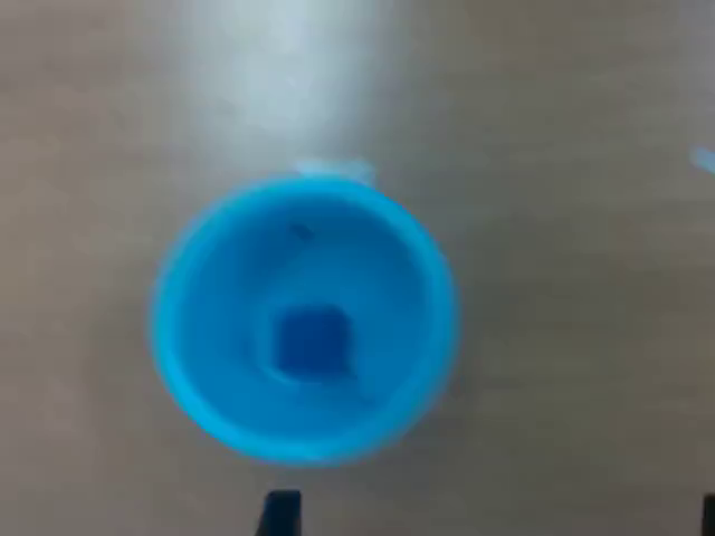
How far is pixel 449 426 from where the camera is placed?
30.2 cm

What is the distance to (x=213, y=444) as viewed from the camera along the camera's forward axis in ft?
1.015

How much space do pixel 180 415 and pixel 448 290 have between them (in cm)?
15.2

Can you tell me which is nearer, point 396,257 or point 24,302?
point 396,257

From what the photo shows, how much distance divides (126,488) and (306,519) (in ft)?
0.273

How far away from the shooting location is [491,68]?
0.289m

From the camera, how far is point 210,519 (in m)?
0.312

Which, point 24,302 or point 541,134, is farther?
point 24,302

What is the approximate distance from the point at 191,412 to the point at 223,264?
0.057 m

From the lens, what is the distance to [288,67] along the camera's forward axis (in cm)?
29.6

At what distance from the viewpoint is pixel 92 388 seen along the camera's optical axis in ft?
1.024

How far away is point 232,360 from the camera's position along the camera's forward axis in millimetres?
277

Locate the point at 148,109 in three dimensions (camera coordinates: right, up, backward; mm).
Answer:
(-91, 70, -302)

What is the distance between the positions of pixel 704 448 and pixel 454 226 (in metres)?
0.143

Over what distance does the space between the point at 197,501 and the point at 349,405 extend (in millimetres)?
93

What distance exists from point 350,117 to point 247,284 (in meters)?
0.084

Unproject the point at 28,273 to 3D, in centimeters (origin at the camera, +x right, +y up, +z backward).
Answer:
(-14.8, -0.1, -31.1)

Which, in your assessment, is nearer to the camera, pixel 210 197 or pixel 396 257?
pixel 396 257

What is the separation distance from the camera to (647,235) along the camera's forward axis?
28.9cm

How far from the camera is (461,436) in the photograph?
0.302 metres

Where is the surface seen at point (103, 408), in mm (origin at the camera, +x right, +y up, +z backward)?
(-115, -63, -312)
